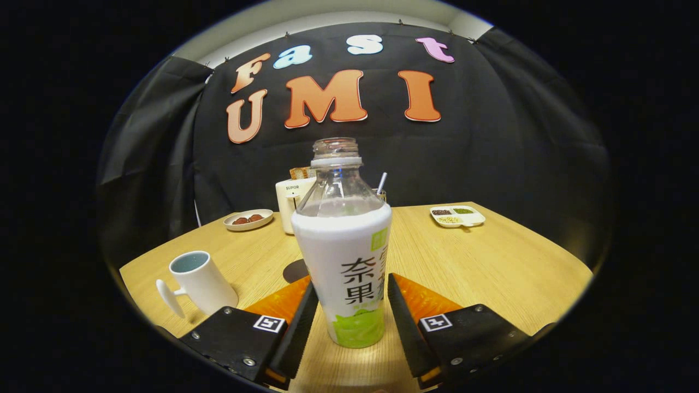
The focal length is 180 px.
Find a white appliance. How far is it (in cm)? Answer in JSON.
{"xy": [290, 203], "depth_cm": 43.8}
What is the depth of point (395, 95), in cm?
57.4
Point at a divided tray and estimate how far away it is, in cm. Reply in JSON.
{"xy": [458, 215], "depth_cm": 43.7}
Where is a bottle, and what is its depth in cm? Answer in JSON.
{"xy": [343, 256], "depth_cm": 8.9}
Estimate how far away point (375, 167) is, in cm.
65.4
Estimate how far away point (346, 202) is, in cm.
9.2
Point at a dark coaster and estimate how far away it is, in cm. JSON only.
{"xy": [296, 270], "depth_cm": 29.0}
